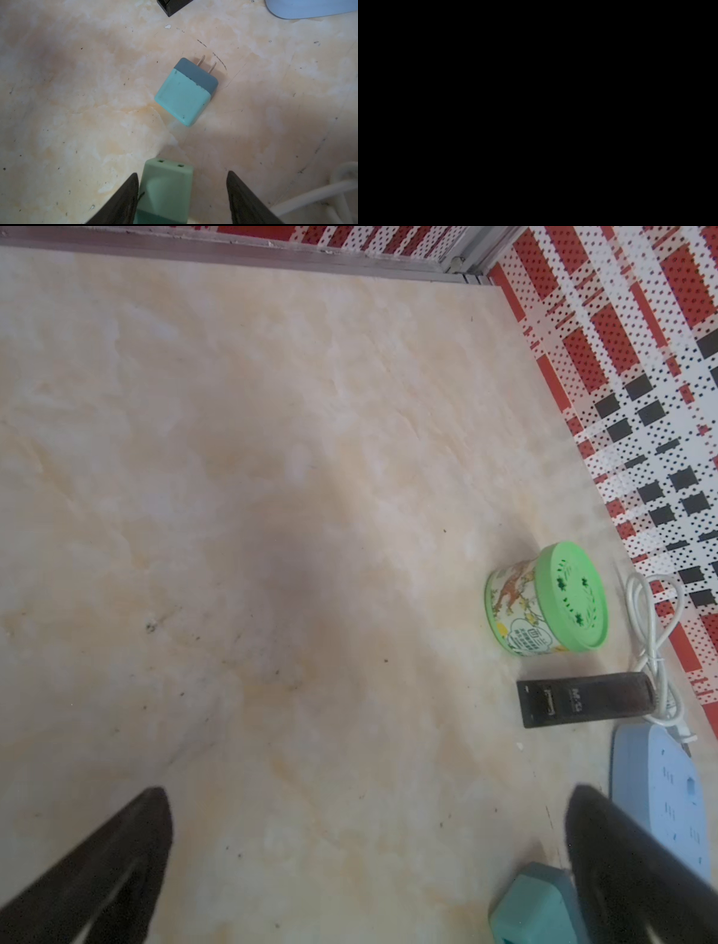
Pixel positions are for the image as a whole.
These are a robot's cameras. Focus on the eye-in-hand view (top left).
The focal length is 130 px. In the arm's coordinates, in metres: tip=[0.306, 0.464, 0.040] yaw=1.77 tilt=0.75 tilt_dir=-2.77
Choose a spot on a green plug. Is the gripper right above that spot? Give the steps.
Green plug: pixel (166, 190)
Spot straight below the gripper: (179, 180)
Gap right in the image ≈ -0.009 m
Gap up in the image ≈ -0.006 m
Image right, in the arm's axes = (cos(yaw), sin(yaw)) = (cos(1.77), sin(1.77)) = (-0.198, 0.980)
Image up, in the arm's axes = (-sin(yaw), cos(yaw)) = (-0.980, -0.198)
Move = gap right × image right + gap up × image up = -0.009 × (-0.198, 0.980) + (-0.006) × (-0.980, -0.198) = (0.008, -0.008) m
Target = tip + move = (0.306, 0.464) + (0.008, -0.008) = (0.314, 0.456) m
Length of the move = √(0.008² + (-0.008)²) = 0.011 m
Lined up (within 0.02 m)? 0.011 < 0.02, so yes
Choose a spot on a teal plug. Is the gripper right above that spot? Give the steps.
Teal plug: pixel (184, 94)
Spot straight below the gripper: (179, 180)
Gap right in the image ≈ 0.006 m
Gap up in the image ≈ 0.063 m
Image right, in the arm's axes = (cos(yaw), sin(yaw)) = (cos(1.77), sin(1.77)) = (-0.198, 0.980)
Image up, in the arm's axes = (-sin(yaw), cos(yaw)) = (-0.980, -0.198)
Move = gap right × image right + gap up × image up = 0.006 × (-0.198, 0.980) + 0.063 × (-0.980, -0.198) = (-0.063, -0.007) m
Target = tip + move = (0.306, 0.464) + (-0.063, -0.007) = (0.243, 0.457) m
Length of the move = √((-0.063)² + (-0.007)²) = 0.063 m
Lined up (within 0.02 m)? 0.063 ≥ 0.02, so no
